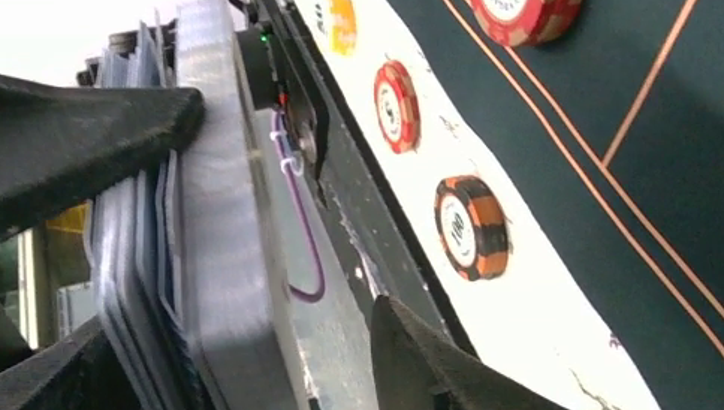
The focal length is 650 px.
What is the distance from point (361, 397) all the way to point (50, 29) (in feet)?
1.769

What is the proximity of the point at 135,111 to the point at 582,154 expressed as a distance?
119mm

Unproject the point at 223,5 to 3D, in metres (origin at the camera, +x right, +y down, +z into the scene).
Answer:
(-0.030, -0.043, 0.137)

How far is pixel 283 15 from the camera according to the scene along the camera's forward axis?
1.584 ft

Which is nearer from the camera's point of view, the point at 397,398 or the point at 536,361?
the point at 397,398

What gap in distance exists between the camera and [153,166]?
0.325ft

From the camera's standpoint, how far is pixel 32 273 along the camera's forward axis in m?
2.324

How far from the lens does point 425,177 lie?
0.953 ft

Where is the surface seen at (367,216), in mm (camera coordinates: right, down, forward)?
(2, 7, 402)

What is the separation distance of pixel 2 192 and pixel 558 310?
169 mm

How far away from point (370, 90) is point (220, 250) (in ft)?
0.854

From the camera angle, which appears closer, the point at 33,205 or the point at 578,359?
the point at 33,205

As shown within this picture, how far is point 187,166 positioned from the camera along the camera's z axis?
0.320ft

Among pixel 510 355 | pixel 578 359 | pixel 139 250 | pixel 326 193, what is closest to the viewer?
pixel 139 250

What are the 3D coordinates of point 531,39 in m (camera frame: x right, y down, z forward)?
(0.042, -0.041, 0.170)

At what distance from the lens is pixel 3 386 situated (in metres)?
0.086

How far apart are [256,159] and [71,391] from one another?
0.046 m

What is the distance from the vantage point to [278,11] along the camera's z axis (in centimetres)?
49.2

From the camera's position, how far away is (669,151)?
0.485ft

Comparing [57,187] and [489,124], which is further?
[489,124]

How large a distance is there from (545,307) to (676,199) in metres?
0.077

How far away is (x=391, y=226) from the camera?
0.365 meters

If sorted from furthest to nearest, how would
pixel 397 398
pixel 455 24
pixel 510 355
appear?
pixel 510 355 → pixel 455 24 → pixel 397 398
